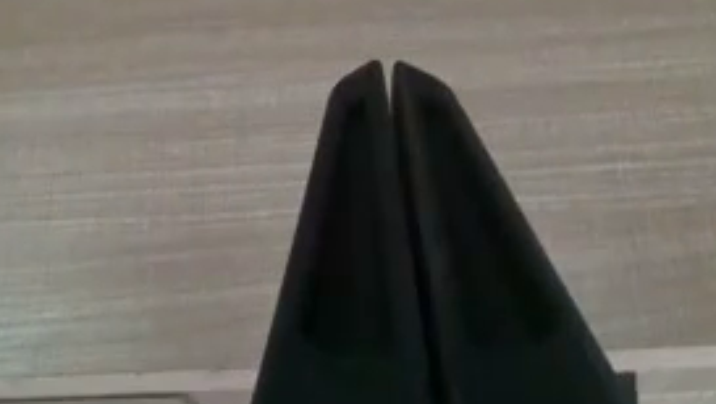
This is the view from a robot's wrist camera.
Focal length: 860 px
1. What distance is the point at (221,103) from the camera at? Round it.
37 cm
2. Checking: how far is the point at (615,137) from the point at (670,198)? Round it.
3 cm
3. Report the point-to-point distance between the point at (255,132) and the point at (638,166). Round it.
16 cm
4. Work out how far the point at (615,137) is from the camera's viewpoint. Round it.
37 cm
5. From the camera, how far is the point at (72,192)? Round it.
36 cm
6. From the viewpoint of this shot, is the point at (250,45) under 51 cm away? Write 1 for yes and 0 for no.
1
